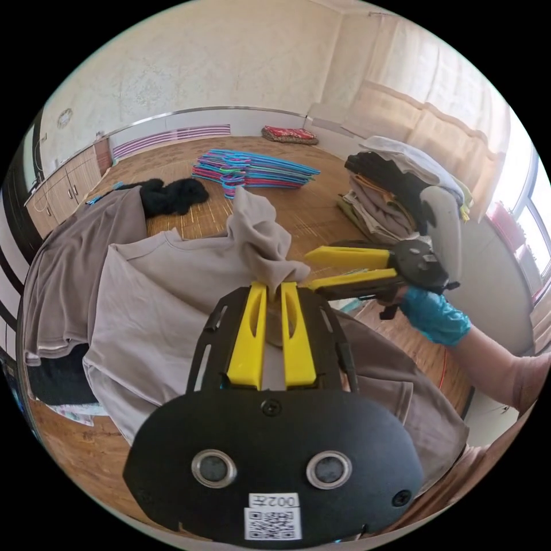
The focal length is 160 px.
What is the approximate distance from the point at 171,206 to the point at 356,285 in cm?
47.1

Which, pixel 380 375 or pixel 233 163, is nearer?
pixel 380 375

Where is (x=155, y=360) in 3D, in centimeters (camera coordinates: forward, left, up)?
(16.6, 16.6, -11.0)

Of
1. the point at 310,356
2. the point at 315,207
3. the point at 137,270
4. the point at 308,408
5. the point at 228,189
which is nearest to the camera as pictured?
the point at 308,408

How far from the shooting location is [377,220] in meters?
0.419

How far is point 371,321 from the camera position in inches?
34.78

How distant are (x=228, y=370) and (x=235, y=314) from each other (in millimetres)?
34

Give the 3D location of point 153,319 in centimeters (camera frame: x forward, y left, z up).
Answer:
(19.4, 18.4, -5.9)

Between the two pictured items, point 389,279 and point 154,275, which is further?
point 154,275

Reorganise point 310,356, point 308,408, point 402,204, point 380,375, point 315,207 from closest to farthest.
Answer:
point 308,408, point 310,356, point 380,375, point 402,204, point 315,207

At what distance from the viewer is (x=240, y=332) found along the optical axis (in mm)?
80

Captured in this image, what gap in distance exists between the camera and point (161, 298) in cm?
21.6

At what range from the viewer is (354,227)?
485 mm

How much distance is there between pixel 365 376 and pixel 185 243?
0.387 m

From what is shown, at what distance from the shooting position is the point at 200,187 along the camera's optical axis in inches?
15.48

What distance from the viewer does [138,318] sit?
181 mm

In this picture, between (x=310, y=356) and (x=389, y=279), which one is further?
(x=389, y=279)

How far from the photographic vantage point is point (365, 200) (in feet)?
1.426

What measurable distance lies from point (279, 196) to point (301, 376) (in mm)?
562

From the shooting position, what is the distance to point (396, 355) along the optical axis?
0.665 feet

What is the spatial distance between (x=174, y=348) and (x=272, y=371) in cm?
13.9

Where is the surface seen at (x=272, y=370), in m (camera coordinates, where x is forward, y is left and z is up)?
(0.196, 0.007, -0.121)

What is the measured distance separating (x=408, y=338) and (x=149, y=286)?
1.322 m
